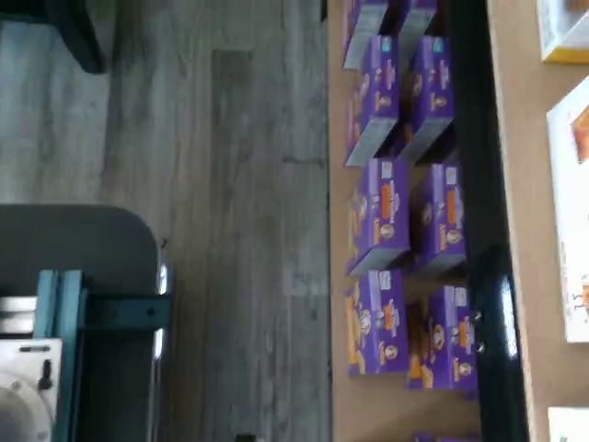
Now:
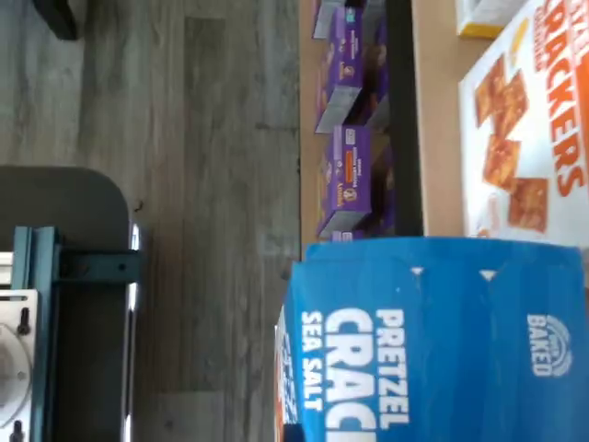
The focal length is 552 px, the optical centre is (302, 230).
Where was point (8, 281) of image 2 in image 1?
[30, 329]
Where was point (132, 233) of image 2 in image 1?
[159, 275]
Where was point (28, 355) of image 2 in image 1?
[50, 413]
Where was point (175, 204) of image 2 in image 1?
[200, 241]
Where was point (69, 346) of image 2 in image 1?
[92, 398]
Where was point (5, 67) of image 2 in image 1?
[29, 102]
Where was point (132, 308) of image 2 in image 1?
[157, 358]
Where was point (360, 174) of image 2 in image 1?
[397, 209]
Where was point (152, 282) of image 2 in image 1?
[176, 322]
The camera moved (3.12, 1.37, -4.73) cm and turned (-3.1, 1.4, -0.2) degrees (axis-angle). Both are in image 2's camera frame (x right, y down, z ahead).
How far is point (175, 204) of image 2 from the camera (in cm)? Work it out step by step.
In image 1: (200, 241)
Lens distortion: small
Corrected for the turn = (200, 241) rotated by (3.1, -1.4, 0.2) degrees = (186, 211)
Shift in x = 186 - 175 = 11 px
Pixels from centre = 186 - 302 = -116 px
Depth = (focal length * move right - pixels from centre * move ahead) / shift = (552 * 3.12 - (-116) * (-4.73)) / 11 = (1722.24 - 548.68) / 11 = 1173.56 / 11 = 106.7 cm
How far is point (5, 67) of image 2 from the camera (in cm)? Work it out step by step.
In image 1: (29, 102)
Lens distortion: small
Corrected for the turn = (29, 102) rotated by (3.1, -1.4, 0.2) degrees = (8, 67)
Shift in x = 8 - 5 = 3 px, too small to triangulate
Estimated depth ≈ 109.7 cm
